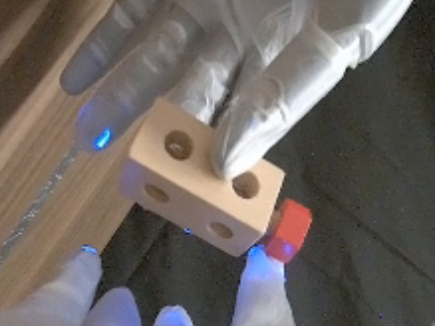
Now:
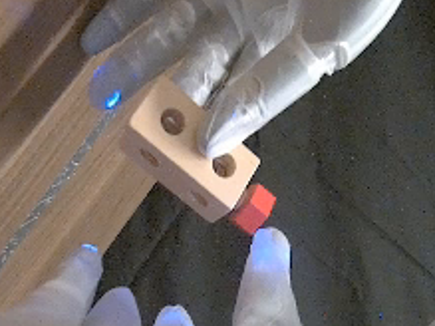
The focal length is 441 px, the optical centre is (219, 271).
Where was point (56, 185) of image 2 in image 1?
[40, 199]
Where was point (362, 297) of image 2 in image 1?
[354, 297]
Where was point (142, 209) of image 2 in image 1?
[129, 219]
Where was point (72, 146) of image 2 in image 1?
[54, 158]
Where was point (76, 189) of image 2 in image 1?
[60, 202]
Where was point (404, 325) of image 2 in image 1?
[396, 323]
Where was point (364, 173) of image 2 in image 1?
[350, 174]
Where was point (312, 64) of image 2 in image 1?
moved
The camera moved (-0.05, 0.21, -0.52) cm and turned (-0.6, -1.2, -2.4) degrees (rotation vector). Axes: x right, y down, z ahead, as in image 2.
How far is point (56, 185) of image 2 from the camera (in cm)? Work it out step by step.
Same point in image 1: (40, 199)
Lens distortion: small, but non-square pixels can throw off triangulation
Depth by eye ≈ 36.4 cm
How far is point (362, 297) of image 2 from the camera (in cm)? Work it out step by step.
Same point in image 1: (354, 297)
Lens distortion: small
With the camera's turn undone = (354, 297) rotated by (0.6, 1.2, 2.4) degrees = (363, 298)
Disparity in x = 363 − 362 = 1 px, too small to triangulate
Depth by eye ≈ 65.7 cm
